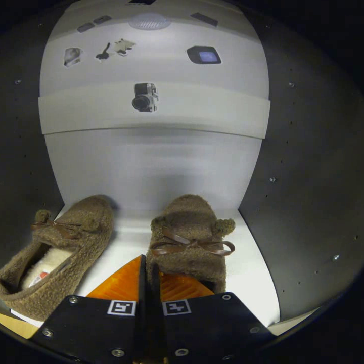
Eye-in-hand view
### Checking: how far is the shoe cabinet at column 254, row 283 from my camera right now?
0.174 m

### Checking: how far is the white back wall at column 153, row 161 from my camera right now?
0.242 m

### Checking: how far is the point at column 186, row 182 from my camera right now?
0.272 m

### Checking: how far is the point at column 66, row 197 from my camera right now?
0.254 m

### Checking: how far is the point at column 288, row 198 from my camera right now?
0.189 m

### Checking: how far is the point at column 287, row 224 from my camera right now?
0.182 m

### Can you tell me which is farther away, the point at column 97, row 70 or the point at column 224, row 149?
the point at column 224, row 149

